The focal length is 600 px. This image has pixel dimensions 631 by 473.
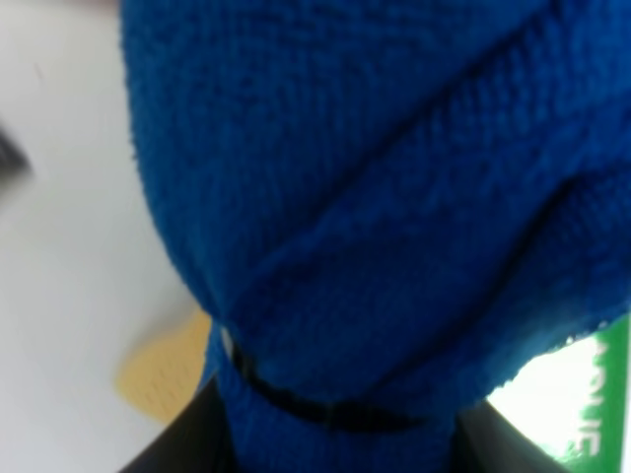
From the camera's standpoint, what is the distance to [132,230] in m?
0.298

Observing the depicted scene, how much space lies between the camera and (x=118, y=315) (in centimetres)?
30.8

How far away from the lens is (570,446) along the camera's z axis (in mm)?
96

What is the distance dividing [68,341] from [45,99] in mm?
123

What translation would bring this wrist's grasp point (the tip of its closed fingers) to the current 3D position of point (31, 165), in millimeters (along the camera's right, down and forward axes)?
(-143, -65, 176)

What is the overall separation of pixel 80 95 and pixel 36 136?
3.1 centimetres

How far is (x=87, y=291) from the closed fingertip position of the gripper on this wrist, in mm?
222

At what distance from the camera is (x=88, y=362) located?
31.6cm

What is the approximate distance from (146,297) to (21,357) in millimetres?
79

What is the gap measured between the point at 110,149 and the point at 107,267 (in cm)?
5.9

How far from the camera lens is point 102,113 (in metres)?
0.285

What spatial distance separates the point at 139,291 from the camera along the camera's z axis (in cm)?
30.4

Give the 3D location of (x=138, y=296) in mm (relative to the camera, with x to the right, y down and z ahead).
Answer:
(-91, 30, 305)

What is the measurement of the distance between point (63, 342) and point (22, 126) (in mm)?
111

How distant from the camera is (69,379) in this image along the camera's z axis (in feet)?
1.048

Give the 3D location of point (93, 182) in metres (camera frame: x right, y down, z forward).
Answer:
(-0.109, -0.026, 0.294)

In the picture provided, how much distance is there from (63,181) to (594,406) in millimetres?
268

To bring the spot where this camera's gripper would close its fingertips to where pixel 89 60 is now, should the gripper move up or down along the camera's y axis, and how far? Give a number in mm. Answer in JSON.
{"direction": "up", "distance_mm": 111}

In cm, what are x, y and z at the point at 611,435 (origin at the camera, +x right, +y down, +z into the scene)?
(4.1, 2.8, 8.5)

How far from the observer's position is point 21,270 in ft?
1.016

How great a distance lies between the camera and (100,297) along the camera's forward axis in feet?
1.008
